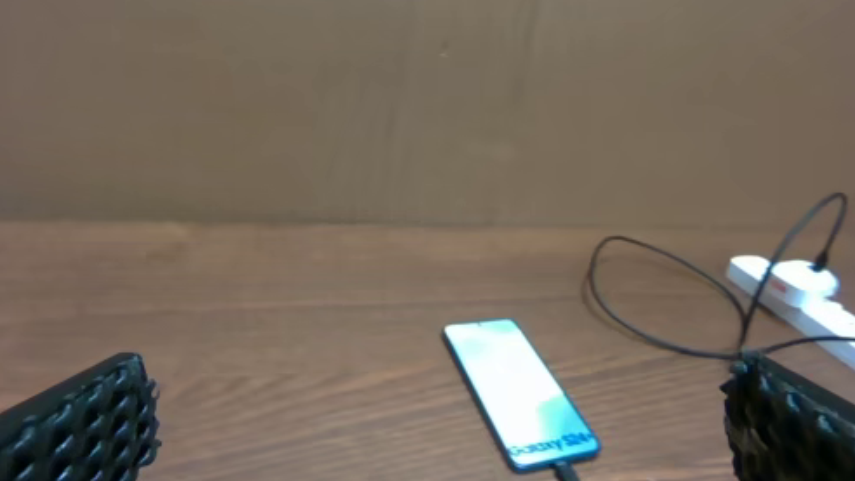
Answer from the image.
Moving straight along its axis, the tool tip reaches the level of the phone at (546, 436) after 226 millimeters.
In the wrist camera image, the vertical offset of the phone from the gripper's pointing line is 282 millimeters down.
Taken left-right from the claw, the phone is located 91 millimeters to the right.
